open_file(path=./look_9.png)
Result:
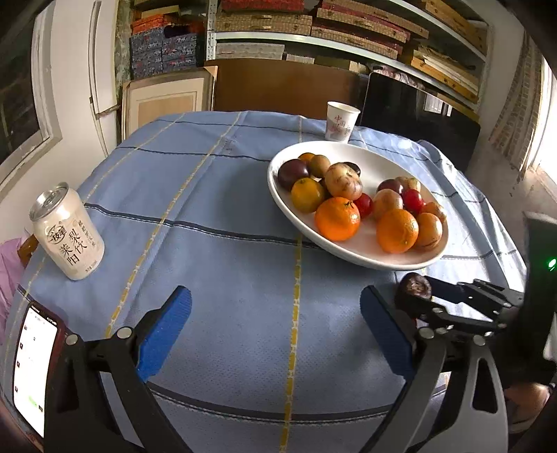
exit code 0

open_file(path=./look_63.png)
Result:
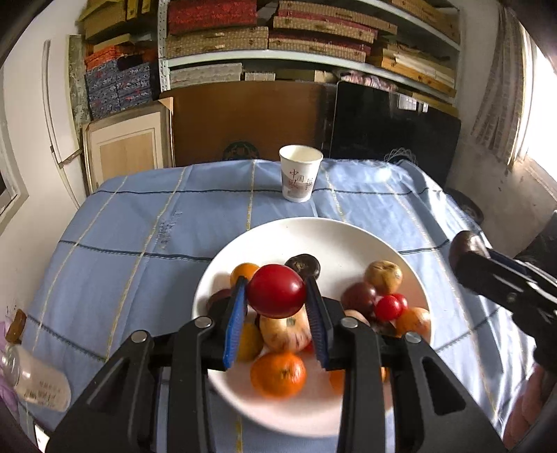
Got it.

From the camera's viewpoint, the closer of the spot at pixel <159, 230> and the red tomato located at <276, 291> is the red tomato located at <276, 291>.
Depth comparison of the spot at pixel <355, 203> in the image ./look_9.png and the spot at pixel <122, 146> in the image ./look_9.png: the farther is the spot at pixel <122, 146> in the image ./look_9.png.
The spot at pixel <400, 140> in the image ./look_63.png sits 1.03 meters from the camera.
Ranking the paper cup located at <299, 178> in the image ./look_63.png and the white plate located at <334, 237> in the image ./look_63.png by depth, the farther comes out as the paper cup.
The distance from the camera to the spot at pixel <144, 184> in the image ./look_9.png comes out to 0.27 meters.
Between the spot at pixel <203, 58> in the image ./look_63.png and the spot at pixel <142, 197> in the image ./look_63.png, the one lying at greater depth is the spot at pixel <203, 58> in the image ./look_63.png.
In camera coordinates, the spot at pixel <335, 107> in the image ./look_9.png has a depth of 0.37 meters.
